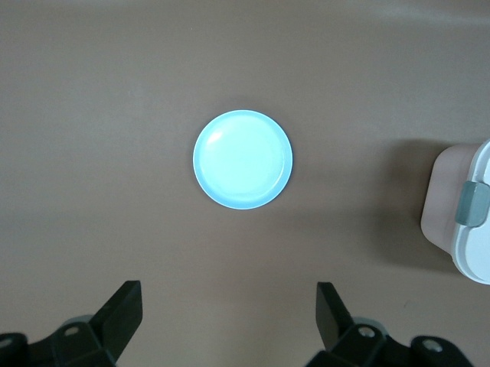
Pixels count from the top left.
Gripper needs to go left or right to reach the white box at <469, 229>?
From what I can see, right.
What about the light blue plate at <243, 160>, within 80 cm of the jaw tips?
yes
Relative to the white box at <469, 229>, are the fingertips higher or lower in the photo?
The fingertips are lower in the photo.
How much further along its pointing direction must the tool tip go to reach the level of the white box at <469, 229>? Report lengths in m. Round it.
I'd say 0.27 m.
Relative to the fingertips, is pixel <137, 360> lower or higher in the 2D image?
Pixel <137, 360> is lower in the 2D image.
